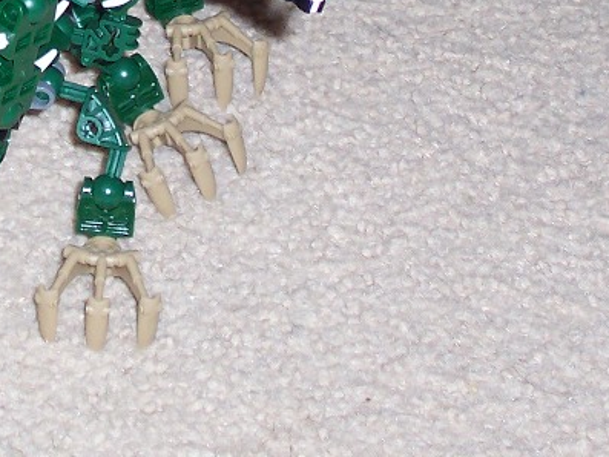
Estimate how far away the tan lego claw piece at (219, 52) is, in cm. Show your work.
Opposite edges: (166, 63), (268, 62)
True span ≈ 3.0 cm
Span in pixels = √((268 − 166)² + (63 − 62)²) = 102 px
Focal length ≈ 3220 px
Depth = focal length × true span / span in pixels = 3220 × 3.0 / 102 = 94.7 cm
